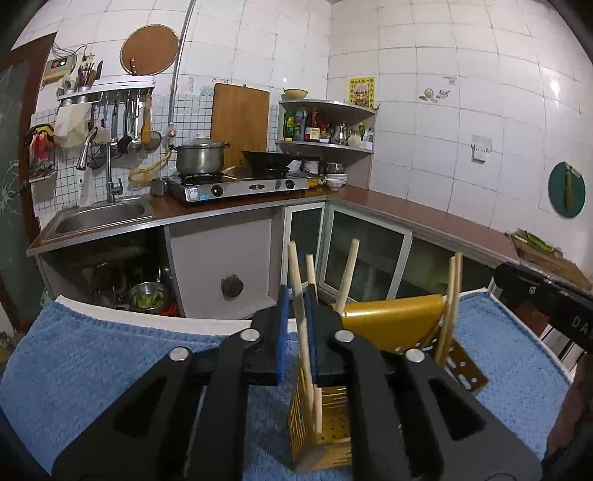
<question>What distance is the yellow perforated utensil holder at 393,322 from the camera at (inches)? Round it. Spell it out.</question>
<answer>Six inches.</answer>
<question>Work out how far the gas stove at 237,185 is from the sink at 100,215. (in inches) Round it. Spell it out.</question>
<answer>Twenty-six inches.</answer>
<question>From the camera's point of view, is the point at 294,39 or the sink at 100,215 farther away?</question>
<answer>The point at 294,39.</answer>
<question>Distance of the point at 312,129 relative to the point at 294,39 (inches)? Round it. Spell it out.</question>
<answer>Thirty-four inches.</answer>
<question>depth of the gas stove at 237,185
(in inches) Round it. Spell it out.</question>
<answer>Thirty-nine inches.</answer>
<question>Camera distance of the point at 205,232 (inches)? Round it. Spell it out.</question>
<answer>Thirty-seven inches.</answer>
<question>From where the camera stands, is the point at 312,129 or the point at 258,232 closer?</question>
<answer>The point at 258,232.</answer>
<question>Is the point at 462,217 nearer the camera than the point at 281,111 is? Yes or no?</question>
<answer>Yes.</answer>
